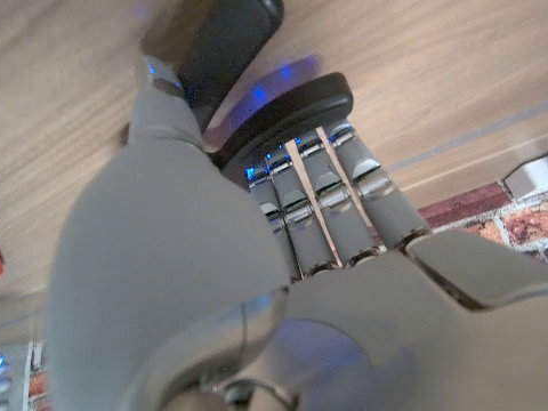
depth of the surface at (x=98, y=150) (cm): 17.3
the surface at (x=218, y=119) compared to the surface at (x=301, y=61), nearer: surface at (x=301, y=61)
larger camera distance the surface at (x=539, y=128) or the surface at (x=508, y=190): surface at (x=508, y=190)
the surface at (x=425, y=175) depth (from camera) (cm): 35.3
the surface at (x=425, y=175) to the surface at (x=98, y=150) dist (cm): 37.6
the surface at (x=389, y=82) depth (cm): 17.7
direct distance the surface at (x=301, y=61)–the surface at (x=508, y=190) (cm): 52.9
est. distance the surface at (x=389, y=82) to the surface at (x=218, y=119) (cm): 12.2
